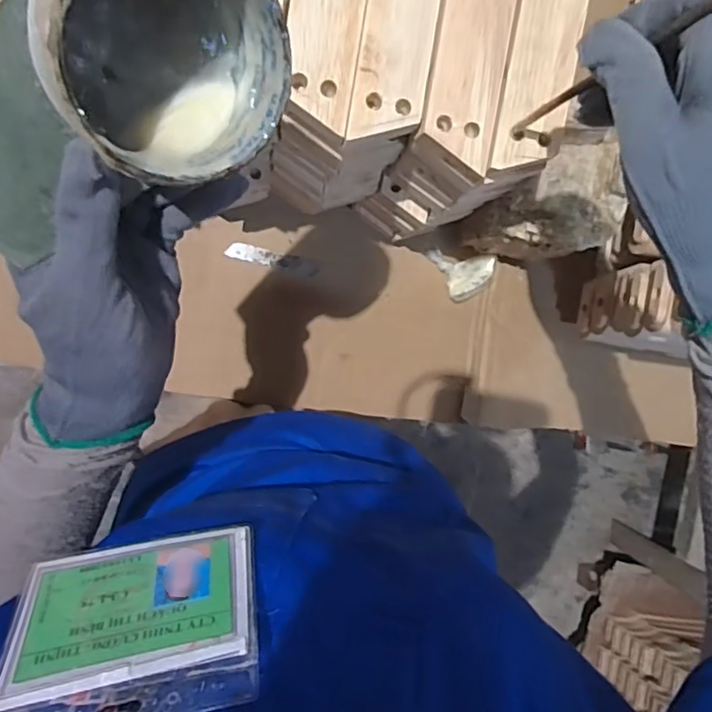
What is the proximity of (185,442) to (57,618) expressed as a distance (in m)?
0.26

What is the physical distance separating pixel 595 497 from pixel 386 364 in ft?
3.49

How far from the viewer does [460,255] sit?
0.63 metres

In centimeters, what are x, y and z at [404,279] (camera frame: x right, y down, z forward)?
(5.3, -8.3, 63.6)

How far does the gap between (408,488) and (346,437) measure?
0.08m

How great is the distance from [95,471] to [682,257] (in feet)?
0.99

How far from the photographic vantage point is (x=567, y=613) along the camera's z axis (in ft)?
4.98

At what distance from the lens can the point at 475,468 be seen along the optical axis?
1.42 meters

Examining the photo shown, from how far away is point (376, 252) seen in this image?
2.072 feet

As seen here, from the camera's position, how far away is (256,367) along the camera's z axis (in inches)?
24.28

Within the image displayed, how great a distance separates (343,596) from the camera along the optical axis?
26.0 cm

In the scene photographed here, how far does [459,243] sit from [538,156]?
0.880 ft

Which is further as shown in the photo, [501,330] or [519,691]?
[501,330]

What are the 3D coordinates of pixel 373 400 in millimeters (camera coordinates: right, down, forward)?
(19, 49, 640)

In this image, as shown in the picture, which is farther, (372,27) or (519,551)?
(519,551)

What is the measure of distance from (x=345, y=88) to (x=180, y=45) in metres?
0.13

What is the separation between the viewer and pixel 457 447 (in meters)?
1.42

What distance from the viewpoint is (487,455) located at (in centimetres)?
143.1

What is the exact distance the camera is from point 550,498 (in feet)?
4.79

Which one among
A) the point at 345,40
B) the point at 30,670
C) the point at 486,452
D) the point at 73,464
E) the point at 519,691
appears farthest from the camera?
the point at 486,452

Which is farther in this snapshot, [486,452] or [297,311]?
[486,452]

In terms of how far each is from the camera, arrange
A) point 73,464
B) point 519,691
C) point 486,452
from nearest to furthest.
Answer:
point 519,691 < point 73,464 < point 486,452

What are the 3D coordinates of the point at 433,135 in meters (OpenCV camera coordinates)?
(0.047, -0.134, 0.356)
